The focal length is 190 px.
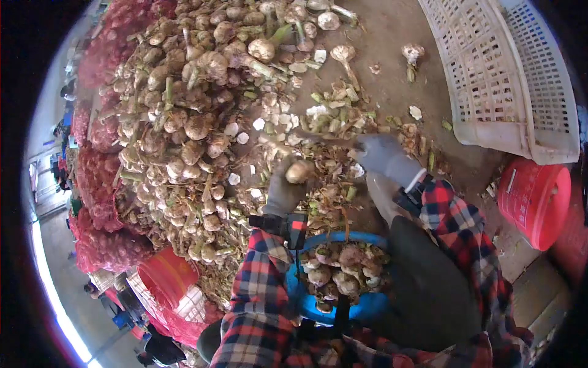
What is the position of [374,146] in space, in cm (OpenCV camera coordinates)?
(11.0, -6.7, 30.7)

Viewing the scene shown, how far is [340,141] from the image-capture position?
321 millimetres

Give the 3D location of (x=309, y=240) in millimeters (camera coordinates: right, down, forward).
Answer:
(-3, 129, 427)

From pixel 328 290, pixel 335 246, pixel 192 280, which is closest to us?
pixel 335 246

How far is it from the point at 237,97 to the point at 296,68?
0.190m

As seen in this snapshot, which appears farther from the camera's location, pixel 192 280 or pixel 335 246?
pixel 192 280

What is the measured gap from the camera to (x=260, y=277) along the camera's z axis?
0.287 m

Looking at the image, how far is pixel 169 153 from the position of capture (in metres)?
0.364

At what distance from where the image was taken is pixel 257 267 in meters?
0.294

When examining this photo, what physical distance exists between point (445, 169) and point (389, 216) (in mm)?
218

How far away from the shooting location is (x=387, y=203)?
0.396 meters

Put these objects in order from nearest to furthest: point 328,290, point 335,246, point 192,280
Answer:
point 335,246 → point 328,290 → point 192,280

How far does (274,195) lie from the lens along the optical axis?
0.358 meters

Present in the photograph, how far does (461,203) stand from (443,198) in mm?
38

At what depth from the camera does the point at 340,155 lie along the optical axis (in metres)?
0.442

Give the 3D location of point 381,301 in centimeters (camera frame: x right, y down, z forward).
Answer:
(20.4, 33.6, 44.2)

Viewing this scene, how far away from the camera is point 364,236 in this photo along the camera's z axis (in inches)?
14.87

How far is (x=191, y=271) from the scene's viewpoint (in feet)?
2.108

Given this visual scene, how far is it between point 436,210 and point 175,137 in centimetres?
54.9

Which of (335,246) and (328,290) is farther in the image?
(328,290)

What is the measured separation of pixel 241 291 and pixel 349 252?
0.781 feet

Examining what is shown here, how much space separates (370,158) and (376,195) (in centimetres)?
13.5
